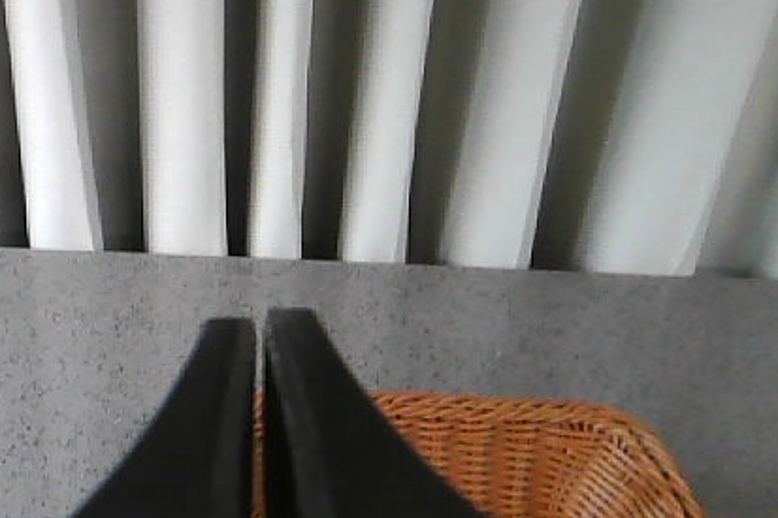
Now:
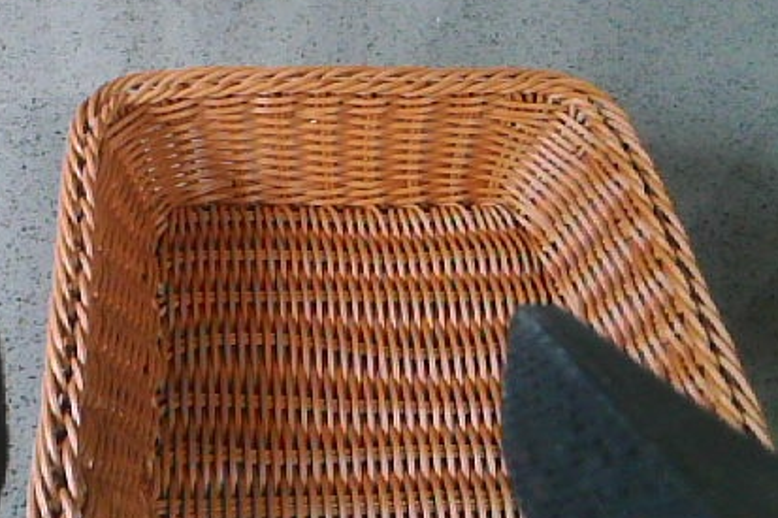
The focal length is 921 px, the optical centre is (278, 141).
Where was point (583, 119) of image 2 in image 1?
[625, 448]
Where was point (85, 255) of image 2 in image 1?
out of view
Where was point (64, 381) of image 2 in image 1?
out of view
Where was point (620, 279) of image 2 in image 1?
out of view
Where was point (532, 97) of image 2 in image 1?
[578, 426]
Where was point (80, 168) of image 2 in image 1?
hidden
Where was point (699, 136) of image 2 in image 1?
[747, 470]
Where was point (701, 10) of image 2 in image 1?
[740, 351]
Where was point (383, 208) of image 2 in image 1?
out of view
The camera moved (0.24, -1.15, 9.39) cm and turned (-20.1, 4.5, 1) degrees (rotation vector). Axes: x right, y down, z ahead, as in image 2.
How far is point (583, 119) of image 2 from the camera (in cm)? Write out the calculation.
Match in image 1: (625, 448)
Lens distortion: small
Without the rotation = (625, 448) rotated by (20.1, -4.5, -1) degrees = (531, 106)
Parallax in x = 531 - 583 = -52 px
Pixels from centre = 531 - 278 = 253 px
Depth = (focal length · move right - pixels from centre · move ahead) / parallax = (921 · 0.24 - 253 · 9.39) / (-52) = (221.04 - 2375.67) / (-52) = -2154.63 / (-52) = 41.4 cm
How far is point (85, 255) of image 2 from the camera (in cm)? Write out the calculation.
Match in image 1: out of view, so can't triangulate
Depth ≈ 34.6 cm
